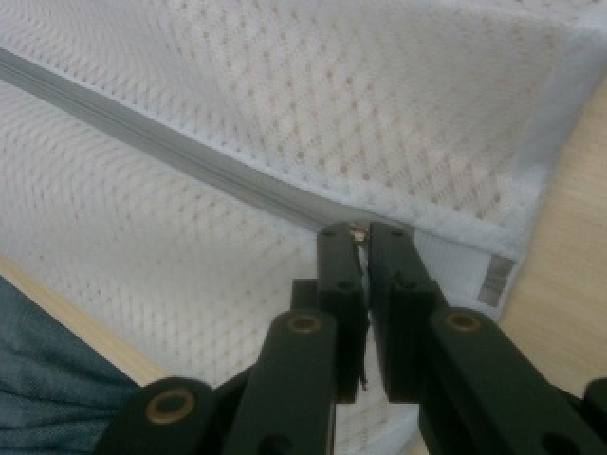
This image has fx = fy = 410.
When you look at this photo, can you tell me which of the two, the spot at (x=27, y=421) or the spot at (x=456, y=243), is positioned farther away from the camera that took it?
Answer: the spot at (x=27, y=421)
Need depth of the spot at (x=539, y=21) from the camera.
Answer: 96mm
Please report the distance between the lens and the spot at (x=588, y=376).
Answer: 119mm
Tell me the distance from the viewpoint to the spot at (x=442, y=247).
Answer: 120mm
Estimate the distance from the camera to the spot at (x=310, y=319).
Answer: 72mm
